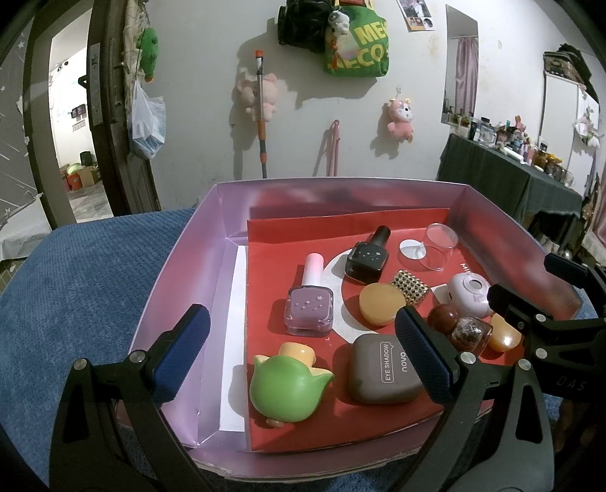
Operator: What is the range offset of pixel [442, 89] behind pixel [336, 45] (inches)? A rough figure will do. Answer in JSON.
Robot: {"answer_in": 10}
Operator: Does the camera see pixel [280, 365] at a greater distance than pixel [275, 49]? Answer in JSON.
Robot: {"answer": false}
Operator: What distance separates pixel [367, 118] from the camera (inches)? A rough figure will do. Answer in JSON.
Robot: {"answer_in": 44}
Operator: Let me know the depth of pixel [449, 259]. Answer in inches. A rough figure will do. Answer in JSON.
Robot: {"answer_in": 8}
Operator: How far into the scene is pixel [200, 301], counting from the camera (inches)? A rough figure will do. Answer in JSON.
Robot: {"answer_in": 7}
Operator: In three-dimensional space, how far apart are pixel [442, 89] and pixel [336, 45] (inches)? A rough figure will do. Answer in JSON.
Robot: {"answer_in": 29}
